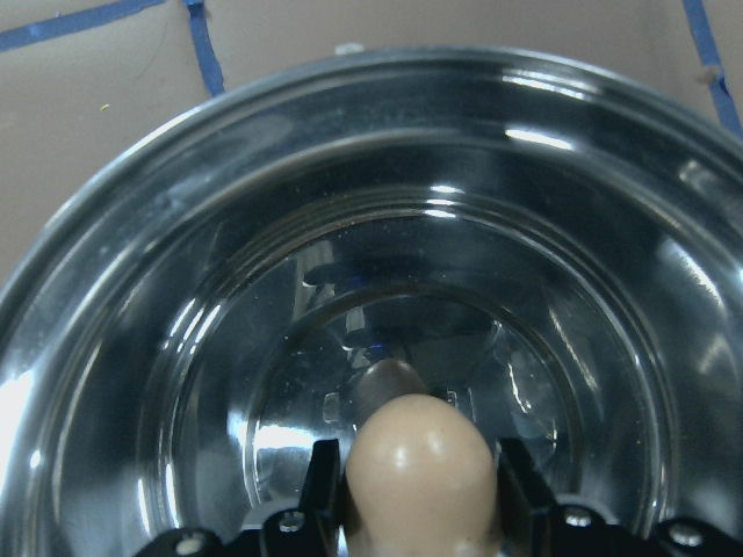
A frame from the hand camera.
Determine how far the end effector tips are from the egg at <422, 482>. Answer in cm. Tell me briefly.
Measured from the fingertips, the egg at <422, 482> is 3.0 cm away.
